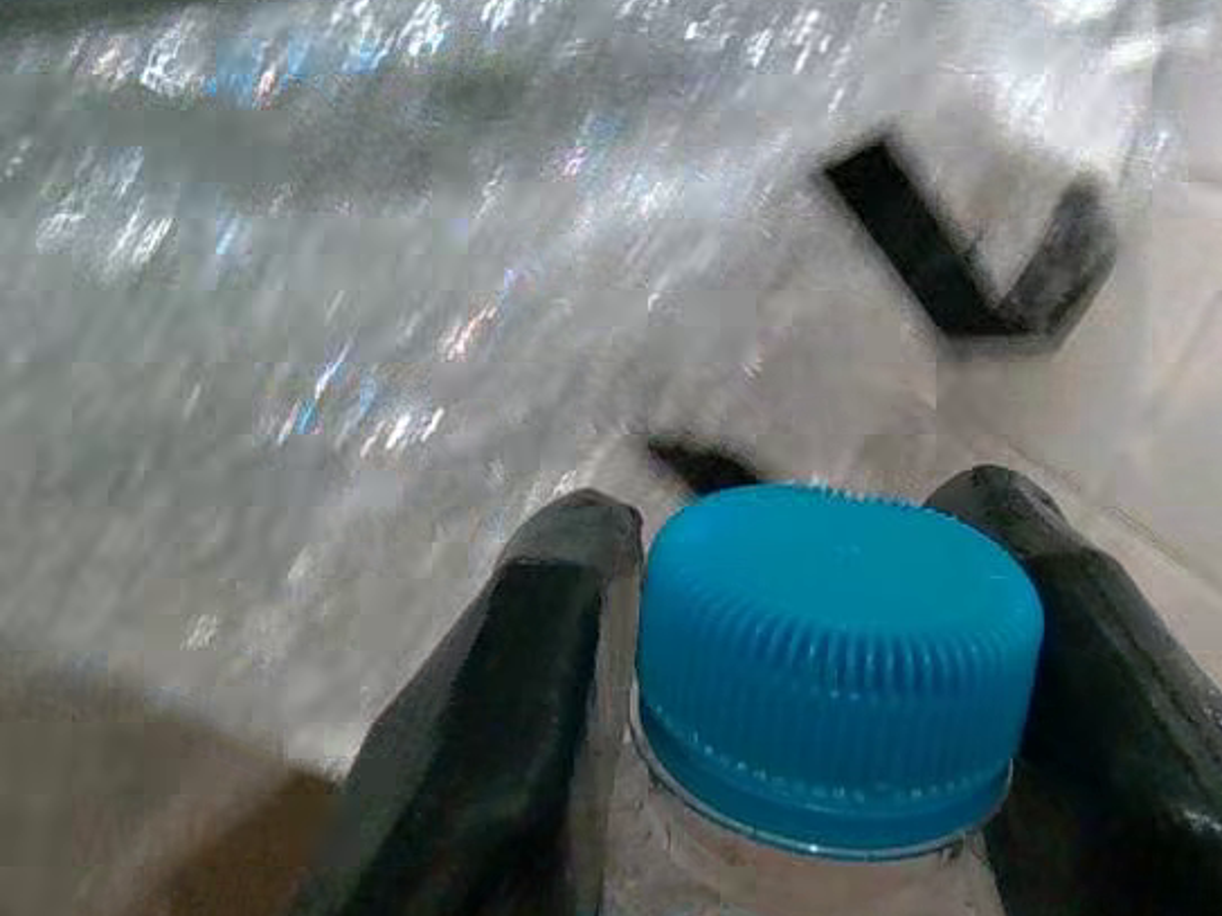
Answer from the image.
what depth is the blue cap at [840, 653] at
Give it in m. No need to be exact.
About 0.06m.
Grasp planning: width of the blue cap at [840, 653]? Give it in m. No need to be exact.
About 0.03m.
